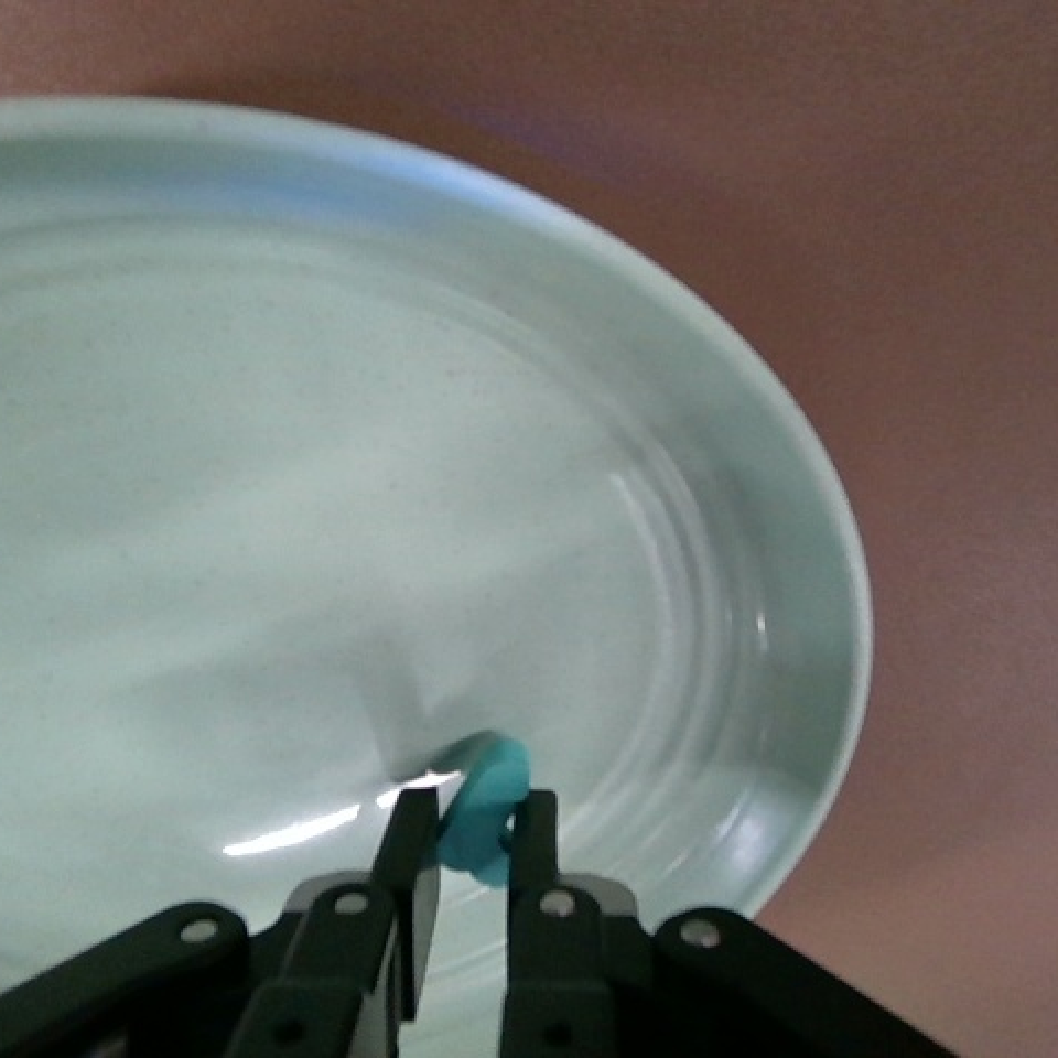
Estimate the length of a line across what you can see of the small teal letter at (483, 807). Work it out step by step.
Actual size ≈ 2.5 cm
Edge pixels: (469, 874), (500, 736)
Size in pixels = √((500 - 469)² + (874 - 736)²) = 141 px
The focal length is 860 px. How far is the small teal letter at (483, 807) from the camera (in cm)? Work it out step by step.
Depth = focal length × actual size / size in pixels = 860 × 2.5 / 141 = 15.2 cm
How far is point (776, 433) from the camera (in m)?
0.108
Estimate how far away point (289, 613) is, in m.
0.136
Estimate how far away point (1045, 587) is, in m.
0.169
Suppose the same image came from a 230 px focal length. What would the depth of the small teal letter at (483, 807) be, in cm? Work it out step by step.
Depth = focal length × actual size / size in pixels = 230 × 2.5 / 141 = 4.1 cm
